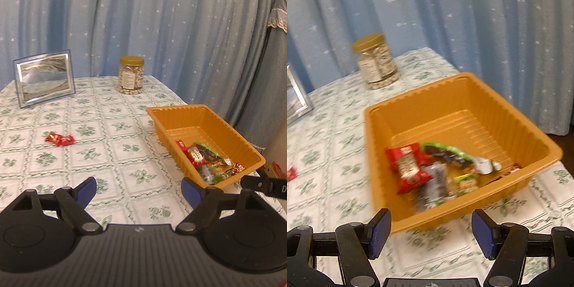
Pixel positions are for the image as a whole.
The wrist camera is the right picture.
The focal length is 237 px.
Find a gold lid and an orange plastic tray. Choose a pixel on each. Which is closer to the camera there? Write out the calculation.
Gold lid: at (369, 42), depth ≈ 54.2 cm
Orange plastic tray: at (463, 79), depth ≈ 42.0 cm
Compare the depths: 42.0 < 54.2
Answer: orange plastic tray
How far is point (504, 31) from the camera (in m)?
0.81
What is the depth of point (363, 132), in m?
0.47
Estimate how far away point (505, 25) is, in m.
0.80
